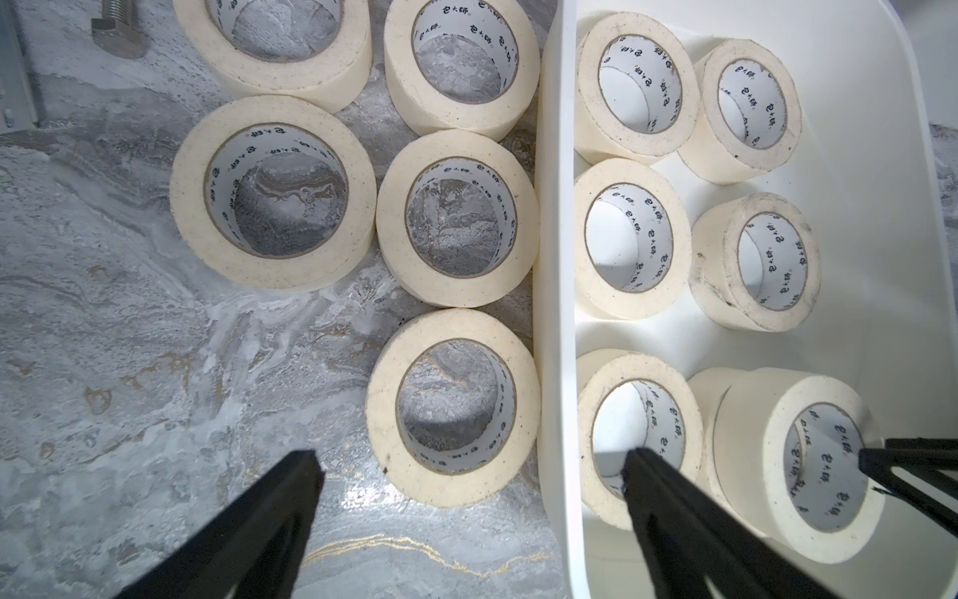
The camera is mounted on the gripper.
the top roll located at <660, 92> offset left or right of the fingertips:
Right by 17 centimeters.
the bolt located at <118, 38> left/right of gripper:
Left.
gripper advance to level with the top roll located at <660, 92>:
28 centimeters.
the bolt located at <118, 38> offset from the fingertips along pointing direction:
19 centimeters.
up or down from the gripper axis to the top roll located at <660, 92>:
Up.
